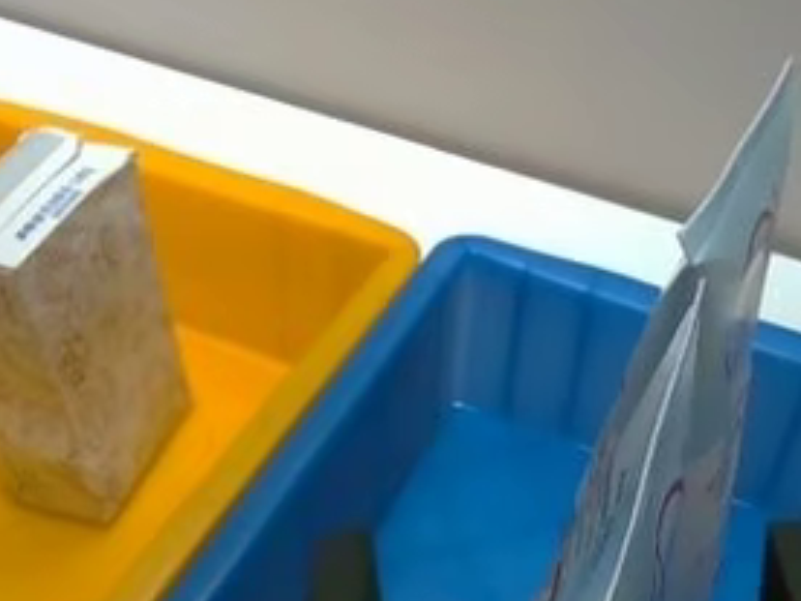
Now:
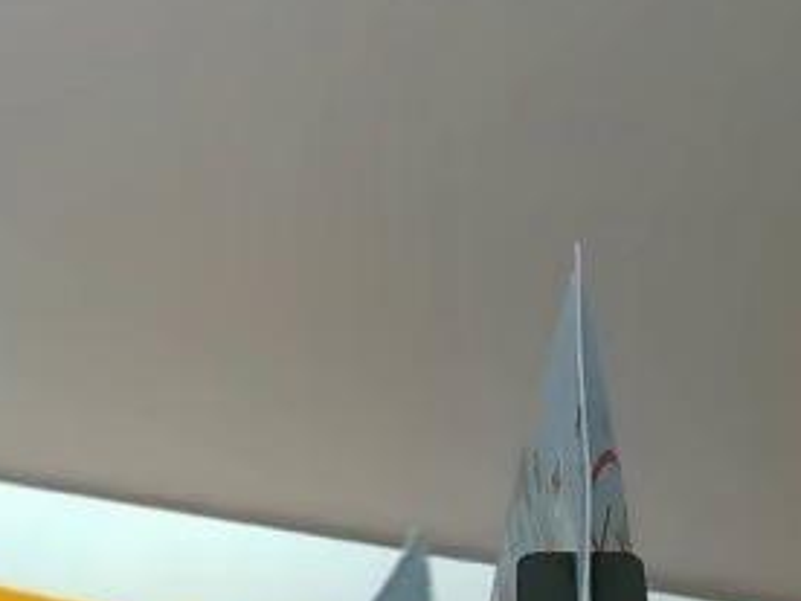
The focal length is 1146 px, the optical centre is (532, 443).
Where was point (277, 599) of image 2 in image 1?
[439, 228]
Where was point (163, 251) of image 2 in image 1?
out of view
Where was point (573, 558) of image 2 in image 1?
moved
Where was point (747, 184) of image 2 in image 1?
out of view
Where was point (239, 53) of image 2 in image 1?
out of view
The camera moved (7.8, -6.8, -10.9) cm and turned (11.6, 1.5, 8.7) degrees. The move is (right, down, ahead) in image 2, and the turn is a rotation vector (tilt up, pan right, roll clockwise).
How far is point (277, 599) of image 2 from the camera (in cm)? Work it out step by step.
In image 1: (439, 228)
Lens distortion: small
Corrected for the turn = (439, 228) rotated by (-11.6, -1.5, -8.7) degrees = (397, 480)
Shift in x = 397 - 277 = 120 px
Pixels from centre = 397 - 532 = -135 px
Depth = (focal length * move right - pixels from centre * move ahead) / shift = (1146 * 7.8 - (-135) * (-10.9)) / 120 = (8938.8 - 1471.5) / 120 = 7467.3 / 120 = 62.2 cm
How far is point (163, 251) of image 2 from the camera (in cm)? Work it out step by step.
In image 1: out of view, so can't triangulate
Estimated depth ~ 58.5 cm
